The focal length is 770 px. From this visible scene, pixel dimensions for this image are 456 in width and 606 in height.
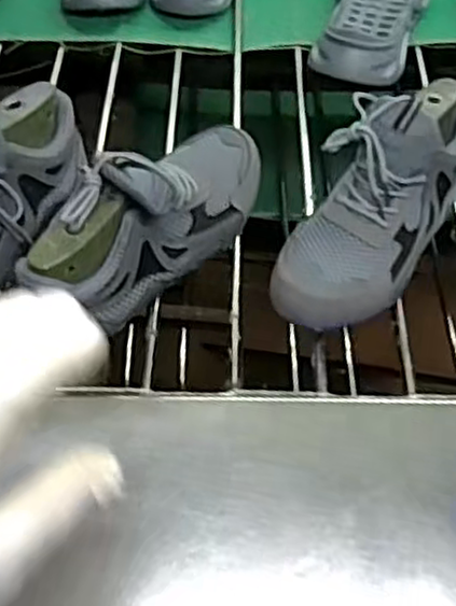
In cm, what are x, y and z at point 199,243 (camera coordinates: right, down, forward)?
(-2.4, -5.2, 65.7)

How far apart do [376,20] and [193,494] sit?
58.2 centimetres

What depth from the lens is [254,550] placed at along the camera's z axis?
1.716 feet

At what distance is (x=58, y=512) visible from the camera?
34.7cm

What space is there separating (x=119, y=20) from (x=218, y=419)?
0.54 meters

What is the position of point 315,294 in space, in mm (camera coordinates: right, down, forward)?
(68, -8, 609)

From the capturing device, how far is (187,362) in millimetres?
982

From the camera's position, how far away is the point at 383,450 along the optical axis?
55.3 centimetres

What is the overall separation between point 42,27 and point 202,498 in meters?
0.61

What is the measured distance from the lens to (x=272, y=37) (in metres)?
0.86

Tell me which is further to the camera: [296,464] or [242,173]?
[242,173]

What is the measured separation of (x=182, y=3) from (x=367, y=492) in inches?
23.53

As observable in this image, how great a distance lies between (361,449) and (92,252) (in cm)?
24.0

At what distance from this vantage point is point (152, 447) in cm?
55.7

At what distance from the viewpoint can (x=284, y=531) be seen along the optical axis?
531mm

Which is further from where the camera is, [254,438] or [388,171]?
[388,171]

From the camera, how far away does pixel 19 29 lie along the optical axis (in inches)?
34.47

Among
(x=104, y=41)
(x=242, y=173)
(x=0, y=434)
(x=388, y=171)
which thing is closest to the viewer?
(x=0, y=434)

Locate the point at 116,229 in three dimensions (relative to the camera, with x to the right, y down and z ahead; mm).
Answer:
(-86, -57, 589)

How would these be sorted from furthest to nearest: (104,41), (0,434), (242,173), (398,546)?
(104,41) > (242,173) > (398,546) > (0,434)

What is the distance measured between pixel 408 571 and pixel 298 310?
0.647 feet

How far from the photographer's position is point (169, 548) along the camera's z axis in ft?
1.72
